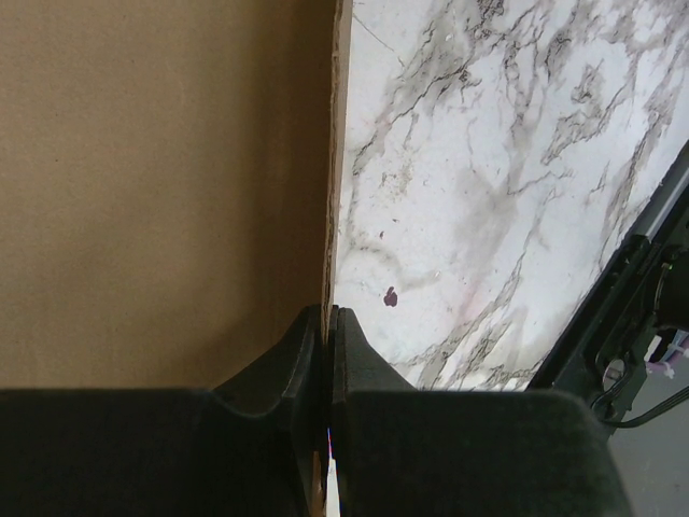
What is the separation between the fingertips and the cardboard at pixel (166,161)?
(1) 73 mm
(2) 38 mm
(1)

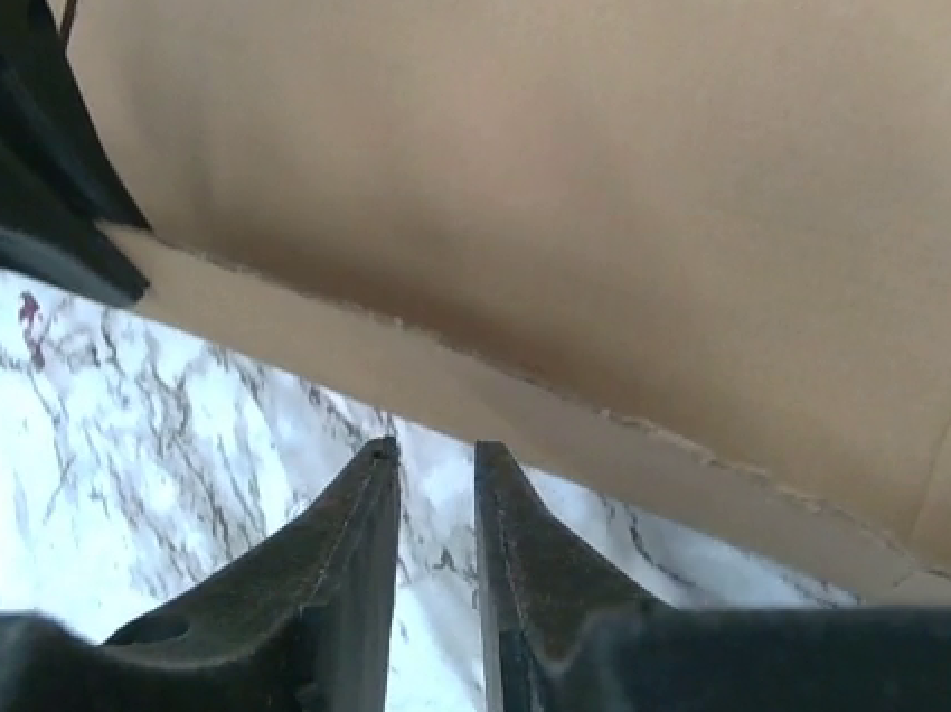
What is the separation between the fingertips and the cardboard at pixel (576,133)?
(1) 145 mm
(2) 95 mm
(2)

